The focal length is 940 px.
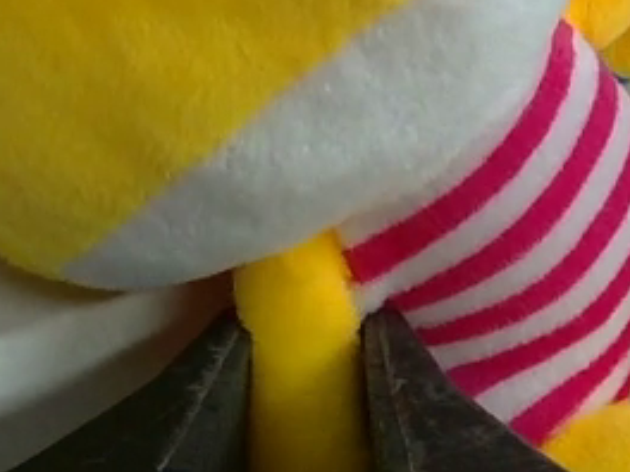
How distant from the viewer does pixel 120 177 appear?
0.105 metres

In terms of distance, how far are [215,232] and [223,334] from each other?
0.029 meters

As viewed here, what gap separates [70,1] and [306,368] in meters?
0.055

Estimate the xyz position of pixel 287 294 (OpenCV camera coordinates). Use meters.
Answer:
(-0.004, 0.008, 0.124)

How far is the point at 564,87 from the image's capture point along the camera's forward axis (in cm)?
12.9

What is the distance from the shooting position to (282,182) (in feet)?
0.350

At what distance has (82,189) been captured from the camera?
4.19 inches

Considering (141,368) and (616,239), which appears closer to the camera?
(141,368)

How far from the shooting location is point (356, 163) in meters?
0.108

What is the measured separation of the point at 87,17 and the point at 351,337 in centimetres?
5.5

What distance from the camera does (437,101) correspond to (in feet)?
0.351

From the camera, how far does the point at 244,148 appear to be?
0.103 m

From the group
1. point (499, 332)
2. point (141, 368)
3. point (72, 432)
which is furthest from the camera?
point (499, 332)

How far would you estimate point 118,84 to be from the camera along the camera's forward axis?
3.96 inches

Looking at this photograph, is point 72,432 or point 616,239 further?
point 616,239

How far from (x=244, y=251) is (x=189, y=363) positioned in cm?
1.8

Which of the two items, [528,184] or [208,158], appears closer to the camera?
[208,158]

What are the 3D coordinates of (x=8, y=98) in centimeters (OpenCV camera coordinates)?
(-3.3, -1.5, 10.3)

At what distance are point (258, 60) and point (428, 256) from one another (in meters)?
0.043

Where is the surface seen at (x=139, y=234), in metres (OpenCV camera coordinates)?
(-0.021, 0.000, 0.110)

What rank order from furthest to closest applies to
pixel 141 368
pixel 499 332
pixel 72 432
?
pixel 499 332, pixel 141 368, pixel 72 432

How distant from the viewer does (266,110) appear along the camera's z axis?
0.333ft
